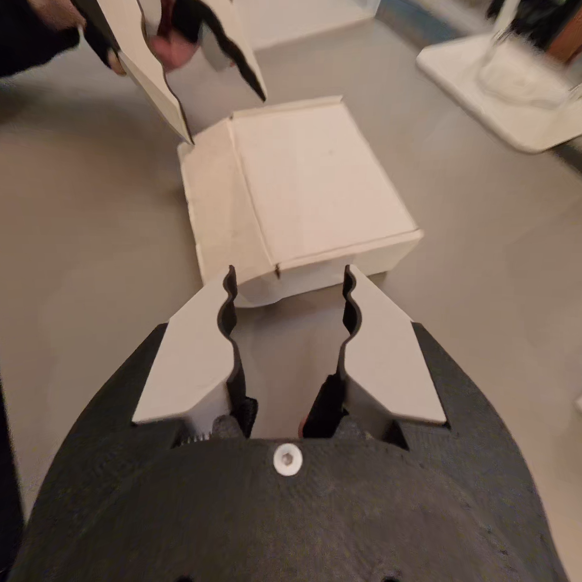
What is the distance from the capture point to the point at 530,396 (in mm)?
185

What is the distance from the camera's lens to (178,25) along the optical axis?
21.2 cm

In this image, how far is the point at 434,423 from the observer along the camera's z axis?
0.198ft

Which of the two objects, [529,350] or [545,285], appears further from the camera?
[545,285]

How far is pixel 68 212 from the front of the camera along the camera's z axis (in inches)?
8.74

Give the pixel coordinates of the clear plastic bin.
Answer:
(302, 22)

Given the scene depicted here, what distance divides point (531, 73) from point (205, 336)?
56.8 cm

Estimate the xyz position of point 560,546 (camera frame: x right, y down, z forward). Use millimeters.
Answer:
(166, 158, 151)

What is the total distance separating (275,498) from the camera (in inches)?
1.74

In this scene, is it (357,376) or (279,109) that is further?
(279,109)

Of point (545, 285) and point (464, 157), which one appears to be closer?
point (545, 285)

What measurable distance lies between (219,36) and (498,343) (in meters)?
0.34

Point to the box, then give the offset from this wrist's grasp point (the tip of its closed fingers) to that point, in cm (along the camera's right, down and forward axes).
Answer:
(315, 188), offset (1.7, -6.1, 3.0)

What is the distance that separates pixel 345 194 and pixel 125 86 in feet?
1.05

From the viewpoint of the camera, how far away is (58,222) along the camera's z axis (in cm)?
21.7

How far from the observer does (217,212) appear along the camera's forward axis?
0.18m

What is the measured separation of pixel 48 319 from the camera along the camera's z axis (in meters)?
0.18

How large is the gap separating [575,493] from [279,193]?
28.6 cm

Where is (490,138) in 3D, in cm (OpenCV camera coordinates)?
(24.4, -18.7, 29.9)
